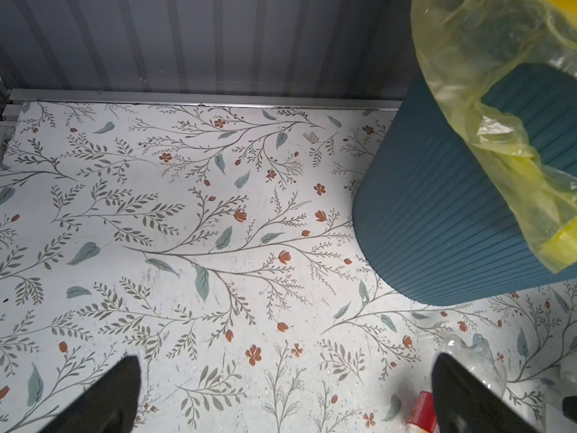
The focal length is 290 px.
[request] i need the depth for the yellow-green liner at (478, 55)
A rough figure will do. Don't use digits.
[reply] Fourteen centimetres.
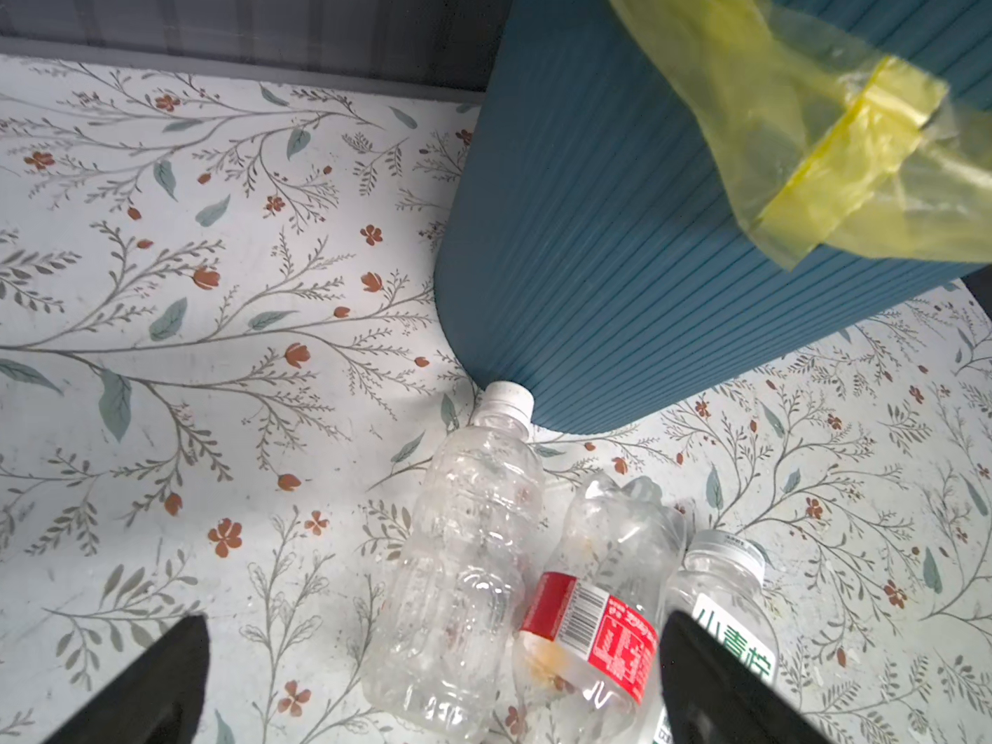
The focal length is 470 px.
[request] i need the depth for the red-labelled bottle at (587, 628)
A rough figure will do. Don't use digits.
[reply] Twenty-two centimetres.
